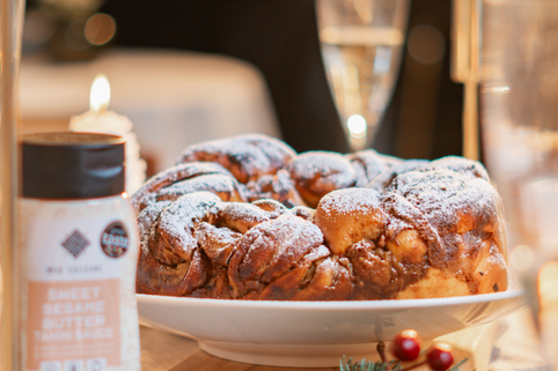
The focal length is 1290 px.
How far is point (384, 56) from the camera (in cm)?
111.4
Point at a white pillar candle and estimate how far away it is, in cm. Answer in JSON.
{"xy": [111, 127], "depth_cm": 99.4}
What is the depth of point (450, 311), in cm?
74.6
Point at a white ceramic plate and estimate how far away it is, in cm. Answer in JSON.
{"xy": [315, 325], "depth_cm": 74.5}
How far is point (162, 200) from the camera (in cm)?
84.1
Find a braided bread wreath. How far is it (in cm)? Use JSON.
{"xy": [316, 225], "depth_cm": 77.6}
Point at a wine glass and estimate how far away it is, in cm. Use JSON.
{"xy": [362, 23], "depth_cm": 111.6}
